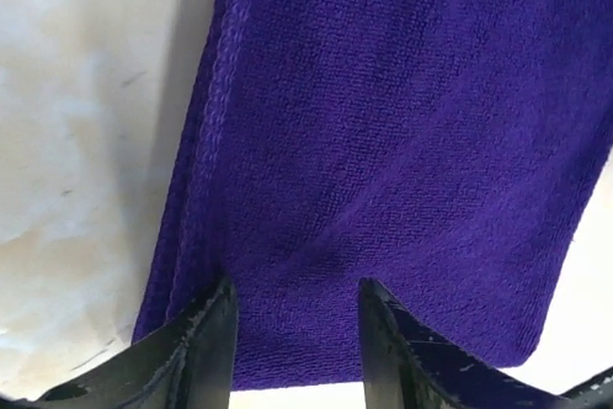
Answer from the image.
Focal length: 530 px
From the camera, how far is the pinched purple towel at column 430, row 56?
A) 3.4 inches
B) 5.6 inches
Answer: B
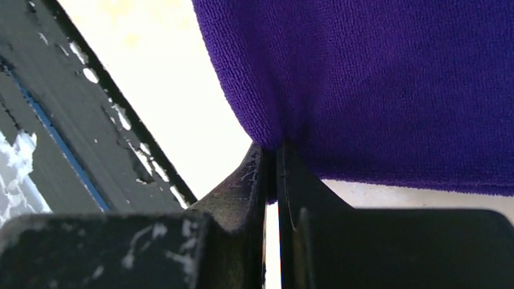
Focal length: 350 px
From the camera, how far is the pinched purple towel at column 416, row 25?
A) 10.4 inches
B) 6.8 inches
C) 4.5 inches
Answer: C
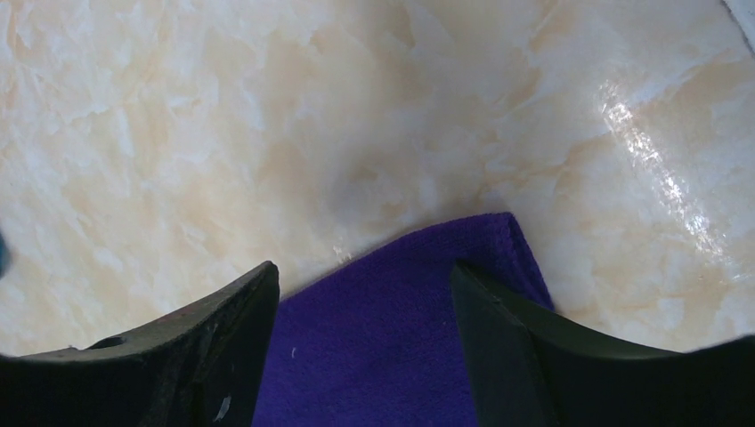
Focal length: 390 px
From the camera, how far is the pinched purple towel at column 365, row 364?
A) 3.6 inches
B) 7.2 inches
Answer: B
